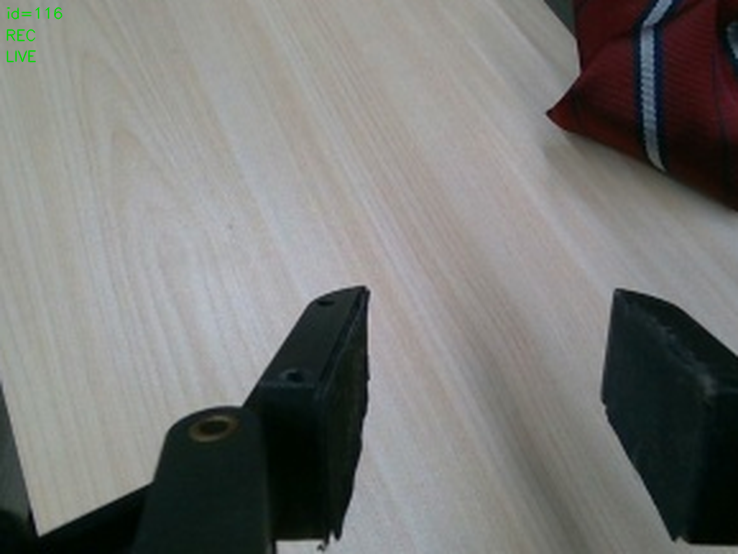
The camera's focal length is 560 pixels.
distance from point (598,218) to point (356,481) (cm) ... 10.8
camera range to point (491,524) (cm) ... 15.0
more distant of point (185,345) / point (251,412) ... point (185,345)
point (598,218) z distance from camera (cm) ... 16.5
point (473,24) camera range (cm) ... 19.7
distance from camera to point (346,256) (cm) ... 18.4
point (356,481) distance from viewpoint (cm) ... 16.3
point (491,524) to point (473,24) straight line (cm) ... 16.6
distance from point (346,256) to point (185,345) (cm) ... 6.1
